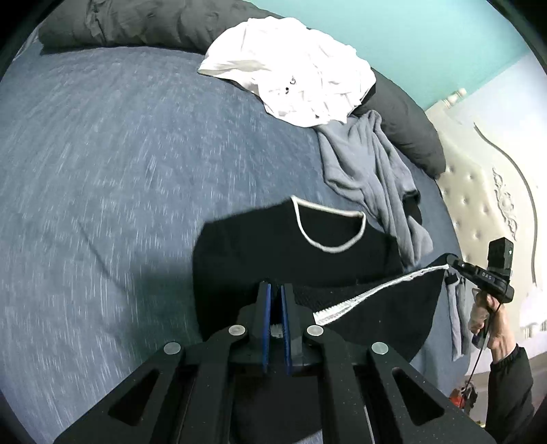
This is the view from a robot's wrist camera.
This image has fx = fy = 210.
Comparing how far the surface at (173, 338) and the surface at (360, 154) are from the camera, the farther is the surface at (360, 154).
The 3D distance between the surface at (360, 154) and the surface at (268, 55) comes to 310 mm.
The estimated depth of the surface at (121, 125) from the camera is 209 mm.
